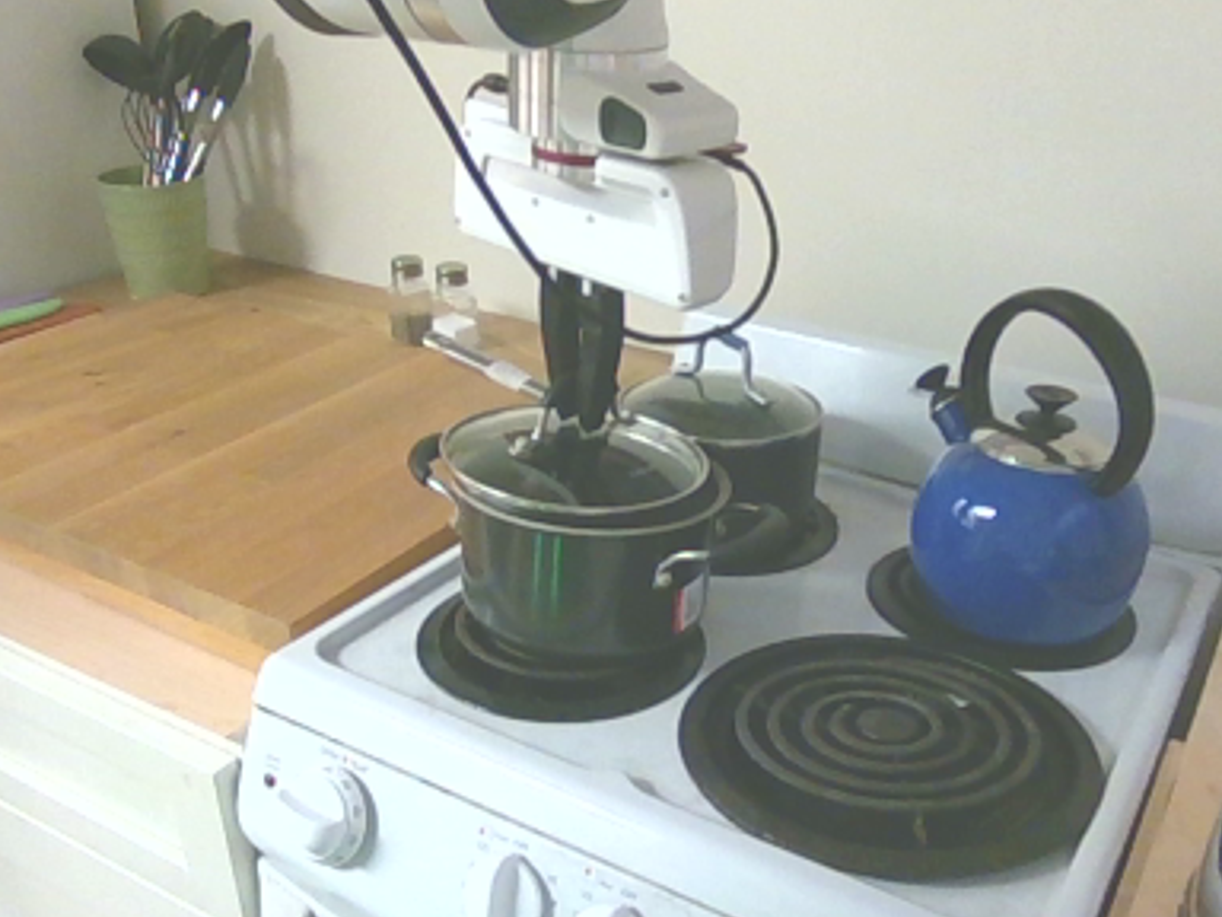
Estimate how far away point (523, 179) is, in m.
0.725
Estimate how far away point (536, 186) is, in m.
0.719
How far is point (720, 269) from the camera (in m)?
0.665
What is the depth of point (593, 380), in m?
0.753
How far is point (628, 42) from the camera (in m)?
0.639
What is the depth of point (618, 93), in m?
0.635
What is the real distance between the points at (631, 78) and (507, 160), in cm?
11.1
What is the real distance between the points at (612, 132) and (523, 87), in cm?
5.9
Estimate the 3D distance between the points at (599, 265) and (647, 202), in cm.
5.2
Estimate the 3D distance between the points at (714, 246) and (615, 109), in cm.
8.5
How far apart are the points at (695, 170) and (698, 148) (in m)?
0.011
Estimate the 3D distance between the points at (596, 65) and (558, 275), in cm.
13.2
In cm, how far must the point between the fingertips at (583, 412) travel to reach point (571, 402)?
1.1
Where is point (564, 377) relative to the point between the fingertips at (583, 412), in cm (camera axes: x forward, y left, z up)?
-1.6, 1.1, 1.9
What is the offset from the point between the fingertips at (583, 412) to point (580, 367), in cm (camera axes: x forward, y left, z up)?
-2.9, 0.1, 2.3
